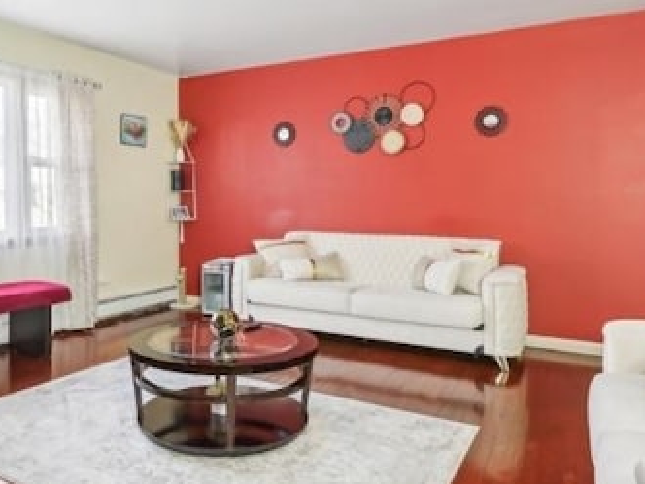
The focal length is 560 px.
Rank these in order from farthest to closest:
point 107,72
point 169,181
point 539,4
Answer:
point 169,181
point 107,72
point 539,4

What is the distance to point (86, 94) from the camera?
468 centimetres

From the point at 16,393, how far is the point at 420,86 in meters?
3.96

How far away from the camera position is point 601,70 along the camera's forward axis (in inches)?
178

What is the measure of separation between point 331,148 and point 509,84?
5.27 ft

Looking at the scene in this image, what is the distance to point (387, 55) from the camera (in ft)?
16.9

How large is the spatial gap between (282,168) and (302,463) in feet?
11.8

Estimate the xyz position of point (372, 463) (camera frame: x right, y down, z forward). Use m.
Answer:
(0.19, 0.95, 2.57)

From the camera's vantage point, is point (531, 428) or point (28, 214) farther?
point (28, 214)

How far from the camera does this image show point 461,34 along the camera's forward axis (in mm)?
4843

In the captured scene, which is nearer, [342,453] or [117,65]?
[342,453]

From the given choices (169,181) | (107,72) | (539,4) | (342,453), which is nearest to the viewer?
(342,453)

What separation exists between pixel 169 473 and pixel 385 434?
1.09 m

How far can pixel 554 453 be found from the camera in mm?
2842

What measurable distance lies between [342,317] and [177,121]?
289 centimetres

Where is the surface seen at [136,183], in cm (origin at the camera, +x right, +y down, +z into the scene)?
(-189, -59, 547)

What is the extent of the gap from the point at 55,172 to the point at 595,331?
447 centimetres

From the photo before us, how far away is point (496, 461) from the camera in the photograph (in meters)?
2.71

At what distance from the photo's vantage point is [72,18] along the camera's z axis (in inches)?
156

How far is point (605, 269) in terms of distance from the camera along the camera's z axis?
15.2ft

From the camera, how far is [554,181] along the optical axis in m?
4.72

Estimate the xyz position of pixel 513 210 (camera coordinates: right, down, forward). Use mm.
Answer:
(1500, -267, 4855)
